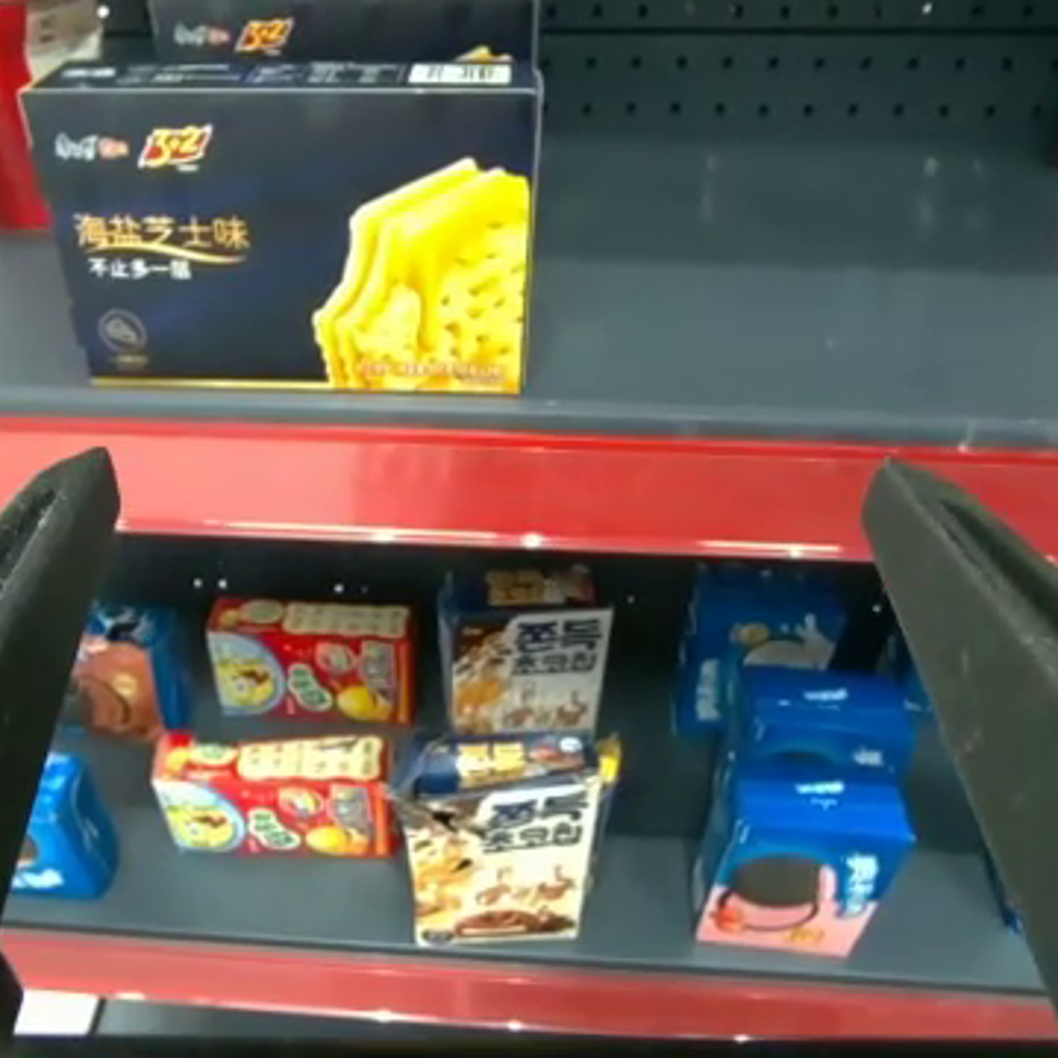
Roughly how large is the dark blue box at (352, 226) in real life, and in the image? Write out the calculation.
Physical size ≈ 16.0 cm
Edges: (55, 221), (531, 229)
Apparent size = √((531 − 55)² + (229 − 221)²) = 476 px
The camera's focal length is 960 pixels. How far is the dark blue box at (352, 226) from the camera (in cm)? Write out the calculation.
Distance = focal length × physical size ÷ apparent size = 960 × 16.0 ÷ 476 = 32.3 cm
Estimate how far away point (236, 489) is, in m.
0.35
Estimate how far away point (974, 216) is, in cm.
45.8
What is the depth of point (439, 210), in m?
0.31
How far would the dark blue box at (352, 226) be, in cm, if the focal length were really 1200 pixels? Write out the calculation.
Distance = focal length × physical size ÷ apparent size = 1200 × 16.0 ÷ 476 = 40.3 cm
